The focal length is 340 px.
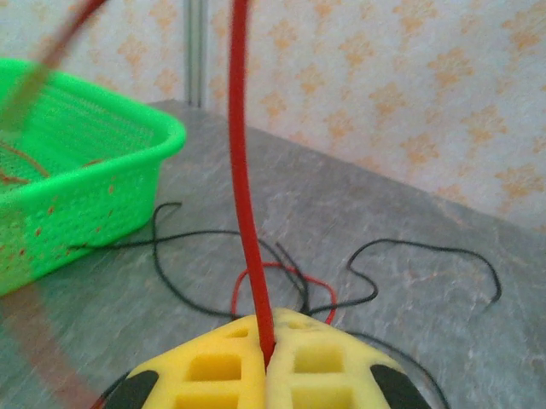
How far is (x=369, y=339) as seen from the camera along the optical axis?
252 millimetres

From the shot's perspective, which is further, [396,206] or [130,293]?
[396,206]

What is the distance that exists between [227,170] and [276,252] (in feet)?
0.575

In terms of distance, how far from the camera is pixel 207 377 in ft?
0.227

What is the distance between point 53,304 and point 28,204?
3.58 inches

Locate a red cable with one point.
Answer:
(243,169)

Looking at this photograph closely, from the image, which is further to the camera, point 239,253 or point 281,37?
point 281,37

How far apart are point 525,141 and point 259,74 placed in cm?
44.8

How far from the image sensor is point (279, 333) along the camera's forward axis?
0.076 m

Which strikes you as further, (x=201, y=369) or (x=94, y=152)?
(x=94, y=152)

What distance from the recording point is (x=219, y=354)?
7.1cm

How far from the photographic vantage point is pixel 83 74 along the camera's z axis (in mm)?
551

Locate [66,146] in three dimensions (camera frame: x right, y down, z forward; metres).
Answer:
(-0.254, -0.074, 0.416)

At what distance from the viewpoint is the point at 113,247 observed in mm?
299

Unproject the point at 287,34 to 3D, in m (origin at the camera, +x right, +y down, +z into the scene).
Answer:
(0.032, -0.300, 0.585)

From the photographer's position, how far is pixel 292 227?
1.199 feet

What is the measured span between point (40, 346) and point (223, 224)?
0.607ft

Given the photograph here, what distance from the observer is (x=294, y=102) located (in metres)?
0.627
